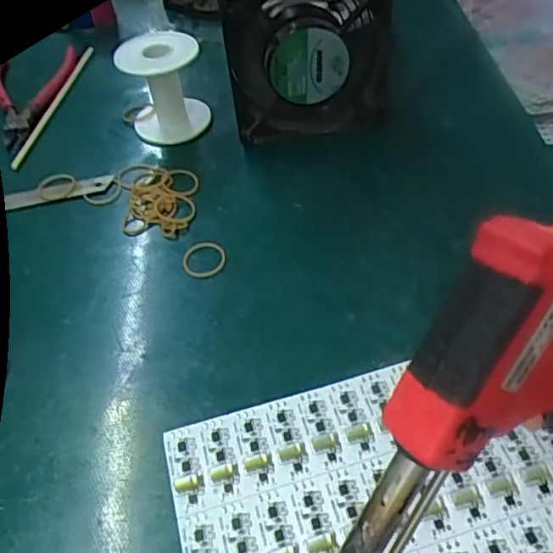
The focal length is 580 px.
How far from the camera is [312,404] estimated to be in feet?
1.046

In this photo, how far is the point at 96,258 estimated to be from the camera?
1.327ft

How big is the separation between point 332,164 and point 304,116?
4.4cm

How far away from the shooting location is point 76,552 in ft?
0.906

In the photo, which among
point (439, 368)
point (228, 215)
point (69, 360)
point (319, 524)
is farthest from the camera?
point (228, 215)

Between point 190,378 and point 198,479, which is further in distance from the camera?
point 190,378

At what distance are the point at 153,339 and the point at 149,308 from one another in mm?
23

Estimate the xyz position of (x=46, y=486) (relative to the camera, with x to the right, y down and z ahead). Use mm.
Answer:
(-118, 108, 299)

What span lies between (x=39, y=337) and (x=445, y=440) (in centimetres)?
26.9

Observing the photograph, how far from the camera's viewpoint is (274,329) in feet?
1.166

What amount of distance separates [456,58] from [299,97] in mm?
189

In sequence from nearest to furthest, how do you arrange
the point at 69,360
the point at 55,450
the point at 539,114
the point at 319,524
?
the point at 319,524
the point at 55,450
the point at 69,360
the point at 539,114

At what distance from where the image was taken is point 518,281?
17.4cm

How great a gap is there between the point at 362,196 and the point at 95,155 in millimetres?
222

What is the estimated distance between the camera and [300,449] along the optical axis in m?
0.299

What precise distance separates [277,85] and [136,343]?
22.3cm

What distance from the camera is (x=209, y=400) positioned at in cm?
32.6

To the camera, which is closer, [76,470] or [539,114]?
[76,470]

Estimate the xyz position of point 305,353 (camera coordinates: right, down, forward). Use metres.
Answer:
(0.017, 0.045, 0.343)

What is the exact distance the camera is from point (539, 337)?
0.182 meters

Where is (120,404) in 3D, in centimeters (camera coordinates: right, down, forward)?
(-8.7, 7.1, 32.6)

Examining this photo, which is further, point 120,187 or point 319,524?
point 120,187

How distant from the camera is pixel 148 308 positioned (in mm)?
368
